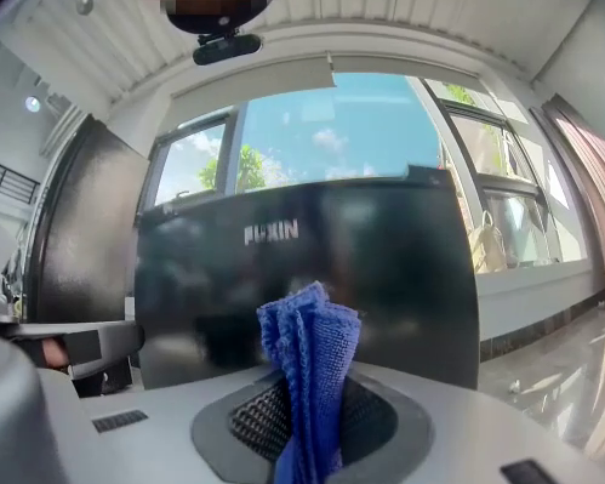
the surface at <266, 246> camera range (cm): 16.3
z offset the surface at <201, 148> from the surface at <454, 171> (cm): 30.6
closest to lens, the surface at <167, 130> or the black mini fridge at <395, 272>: black mini fridge at <395, 272>
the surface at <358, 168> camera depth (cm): 127.0
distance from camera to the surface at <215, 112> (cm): 142.9
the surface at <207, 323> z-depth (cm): 15.3
